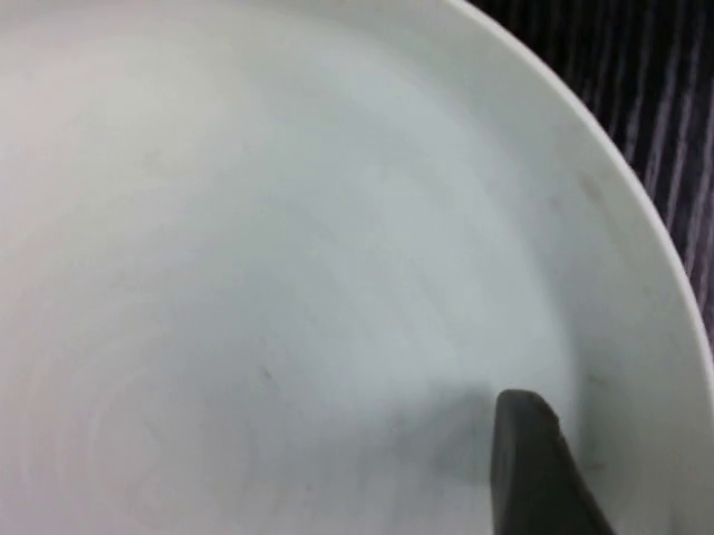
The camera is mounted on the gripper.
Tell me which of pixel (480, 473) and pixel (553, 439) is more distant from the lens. Pixel (480, 473)
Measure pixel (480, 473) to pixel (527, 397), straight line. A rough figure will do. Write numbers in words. Two centimetres
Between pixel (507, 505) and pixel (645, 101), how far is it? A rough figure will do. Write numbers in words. Ten centimetres
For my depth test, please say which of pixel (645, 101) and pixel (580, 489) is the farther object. Pixel (645, 101)
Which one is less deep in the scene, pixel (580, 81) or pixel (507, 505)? Pixel (507, 505)
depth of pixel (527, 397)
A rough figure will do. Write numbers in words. Eleven centimetres
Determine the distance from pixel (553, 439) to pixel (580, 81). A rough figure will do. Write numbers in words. Eight centimetres
